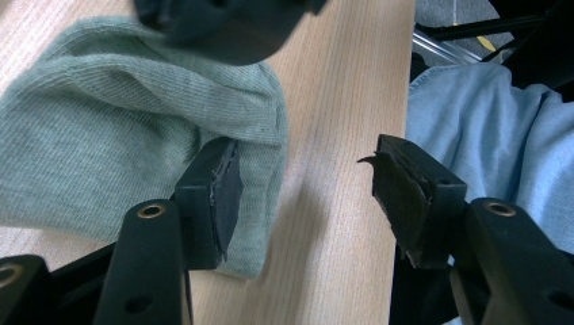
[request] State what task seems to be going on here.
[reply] The gripper seems to be getting ready to pick up or fold the cloth on the table.
[request] How far does the camera sit from the spot at pixel 359,282? Say it as you would aloud.
[reply] five inches
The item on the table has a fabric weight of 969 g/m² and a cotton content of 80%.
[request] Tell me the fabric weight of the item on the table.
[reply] The item on the table has a fabric weight of 969 g/m².
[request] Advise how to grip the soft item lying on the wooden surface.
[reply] Pinch a folded edge gently.
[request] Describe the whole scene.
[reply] A grey-green knit cloth lies folded over on a light wood-grain table, with the open black fingers of a gripper above the tabletop. Light blue fabric, which looks like clothing, is visible past the table's edge on the right. Part of a dark object also hangs into view at the top.
